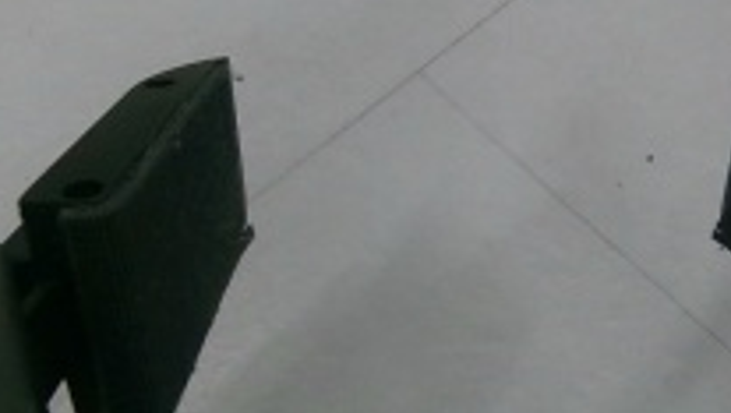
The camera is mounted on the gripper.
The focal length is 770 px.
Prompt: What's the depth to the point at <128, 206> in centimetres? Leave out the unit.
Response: 7.9

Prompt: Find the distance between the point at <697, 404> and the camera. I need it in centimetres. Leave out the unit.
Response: 12.1

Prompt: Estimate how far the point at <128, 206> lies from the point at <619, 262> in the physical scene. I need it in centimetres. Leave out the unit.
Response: 8.8

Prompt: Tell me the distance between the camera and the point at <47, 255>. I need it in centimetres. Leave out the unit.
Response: 8.1

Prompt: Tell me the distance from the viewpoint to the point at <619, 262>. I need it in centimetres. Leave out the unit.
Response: 13.3

